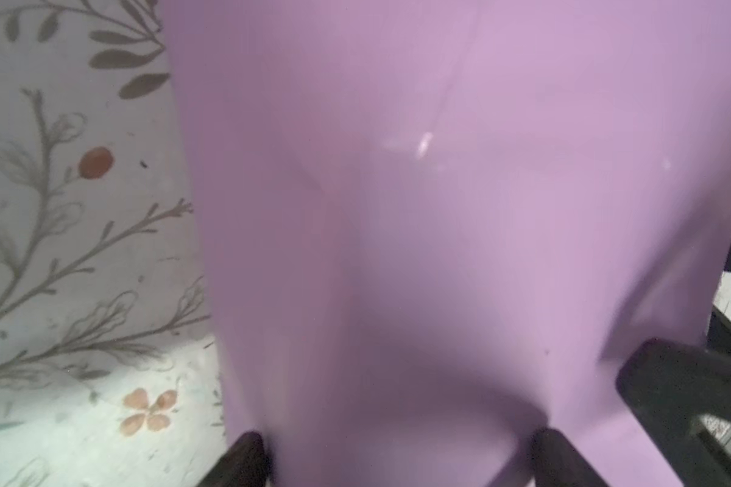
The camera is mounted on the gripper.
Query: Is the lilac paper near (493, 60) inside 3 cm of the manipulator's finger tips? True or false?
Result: false
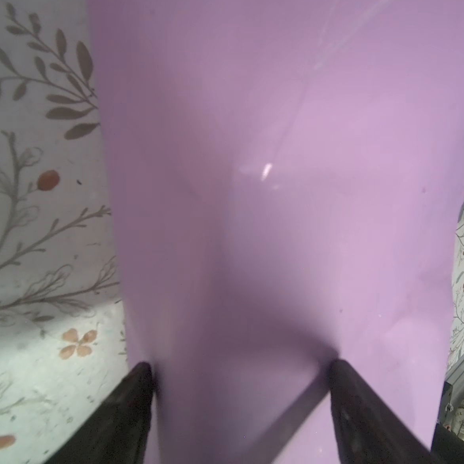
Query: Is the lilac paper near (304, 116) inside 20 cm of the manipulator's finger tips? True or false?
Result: true
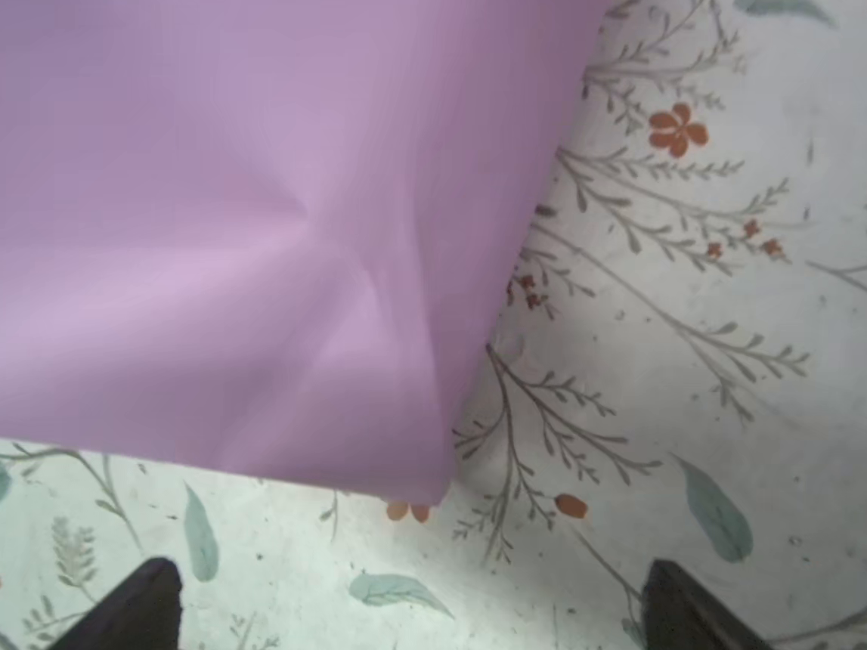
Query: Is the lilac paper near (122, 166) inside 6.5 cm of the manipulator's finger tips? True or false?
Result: false
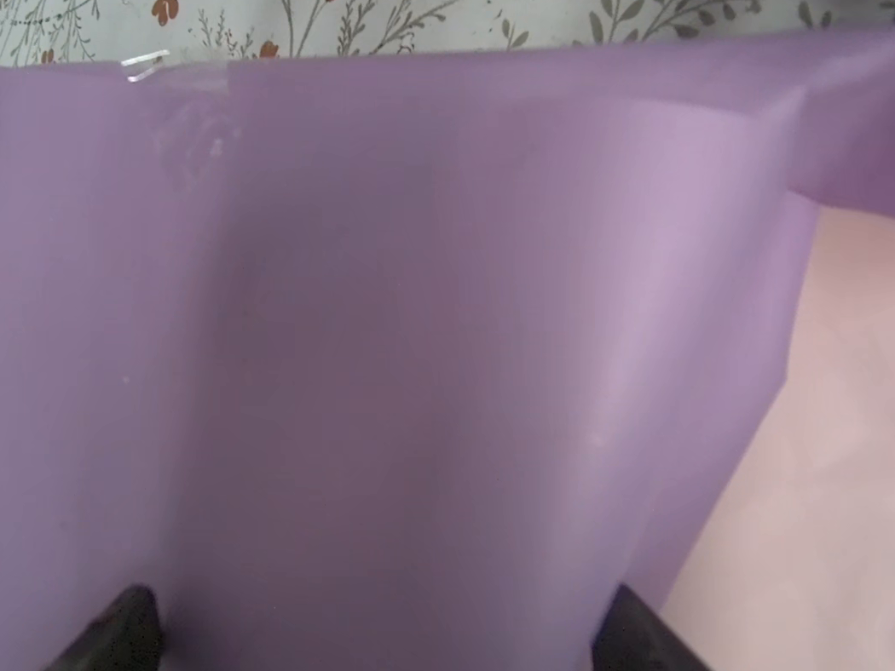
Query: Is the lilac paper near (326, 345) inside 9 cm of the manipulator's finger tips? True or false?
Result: true
